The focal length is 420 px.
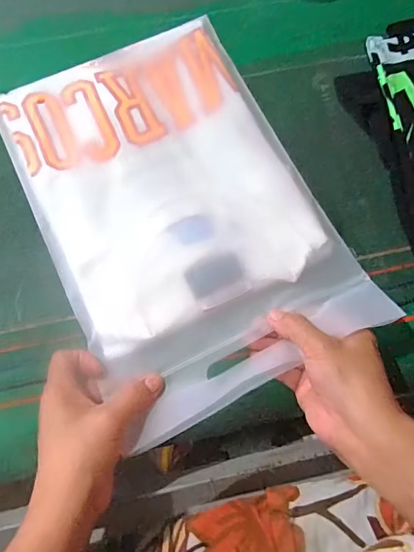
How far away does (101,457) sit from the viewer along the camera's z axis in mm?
290

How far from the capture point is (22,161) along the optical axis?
395 millimetres

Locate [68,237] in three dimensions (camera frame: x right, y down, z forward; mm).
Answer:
(-124, -35, 373)

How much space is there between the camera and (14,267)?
391mm

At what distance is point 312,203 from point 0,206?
29.5 centimetres

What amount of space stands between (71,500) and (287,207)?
28.3 centimetres

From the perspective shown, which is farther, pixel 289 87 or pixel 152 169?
pixel 289 87

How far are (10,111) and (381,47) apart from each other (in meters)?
0.365

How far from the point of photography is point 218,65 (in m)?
0.419

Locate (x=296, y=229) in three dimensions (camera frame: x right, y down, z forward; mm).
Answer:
(80, -42, 378)

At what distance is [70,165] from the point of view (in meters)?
0.392

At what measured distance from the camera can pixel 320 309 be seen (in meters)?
0.357

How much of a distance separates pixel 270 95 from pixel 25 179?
0.274m

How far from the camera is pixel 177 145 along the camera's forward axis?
0.398 m

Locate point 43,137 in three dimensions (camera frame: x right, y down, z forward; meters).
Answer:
(-0.157, -0.133, 0.396)

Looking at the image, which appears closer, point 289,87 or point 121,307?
point 121,307

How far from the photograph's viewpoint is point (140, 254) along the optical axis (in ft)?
1.202

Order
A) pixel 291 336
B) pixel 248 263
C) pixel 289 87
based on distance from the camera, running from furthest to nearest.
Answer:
pixel 289 87, pixel 248 263, pixel 291 336

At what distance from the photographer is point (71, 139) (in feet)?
1.300

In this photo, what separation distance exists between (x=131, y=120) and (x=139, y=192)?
77mm

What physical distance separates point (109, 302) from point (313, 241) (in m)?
0.185

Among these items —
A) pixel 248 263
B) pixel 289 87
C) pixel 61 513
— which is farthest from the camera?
pixel 289 87

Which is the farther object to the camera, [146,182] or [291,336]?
[146,182]
